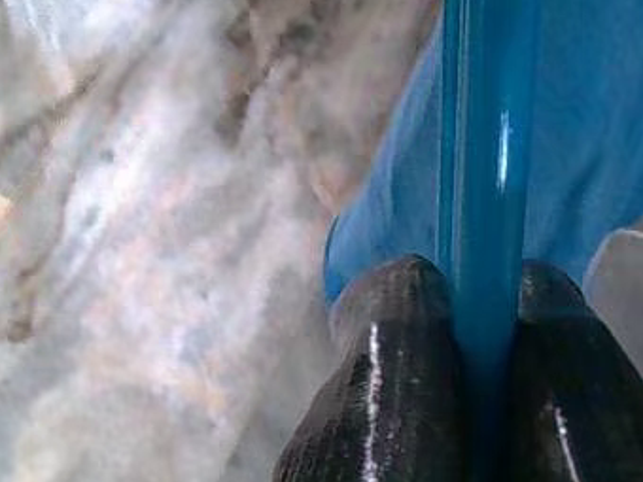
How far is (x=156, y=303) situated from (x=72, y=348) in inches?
3.31

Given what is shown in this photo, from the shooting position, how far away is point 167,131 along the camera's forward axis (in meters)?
0.804

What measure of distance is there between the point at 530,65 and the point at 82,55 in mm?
837

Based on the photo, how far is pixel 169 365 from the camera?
2.344 ft

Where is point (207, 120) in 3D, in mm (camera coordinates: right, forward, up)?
(-116, 808, 125)

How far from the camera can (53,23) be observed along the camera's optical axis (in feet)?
2.803

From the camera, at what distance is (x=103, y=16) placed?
2.807 feet

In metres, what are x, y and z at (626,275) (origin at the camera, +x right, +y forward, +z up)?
(0.311, 0.748, -0.034)

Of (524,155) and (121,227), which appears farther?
(121,227)

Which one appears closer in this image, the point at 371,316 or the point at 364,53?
the point at 371,316

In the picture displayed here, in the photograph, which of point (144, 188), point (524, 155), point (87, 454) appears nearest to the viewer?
point (524, 155)

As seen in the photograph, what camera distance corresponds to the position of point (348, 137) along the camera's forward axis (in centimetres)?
79.3

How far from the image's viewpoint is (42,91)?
32.53 inches

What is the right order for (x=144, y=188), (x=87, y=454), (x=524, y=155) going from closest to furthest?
(x=524, y=155) < (x=87, y=454) < (x=144, y=188)

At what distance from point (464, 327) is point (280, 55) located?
0.788 meters

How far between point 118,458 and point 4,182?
0.302m

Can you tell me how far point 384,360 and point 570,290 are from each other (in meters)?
0.023

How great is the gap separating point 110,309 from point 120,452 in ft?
0.440

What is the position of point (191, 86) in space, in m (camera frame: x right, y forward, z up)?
(-0.133, 0.822, 0.162)

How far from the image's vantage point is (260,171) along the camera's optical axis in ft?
2.573

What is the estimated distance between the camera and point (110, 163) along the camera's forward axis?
794 millimetres

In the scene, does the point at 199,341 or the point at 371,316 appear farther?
the point at 199,341

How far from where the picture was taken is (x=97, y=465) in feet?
2.243
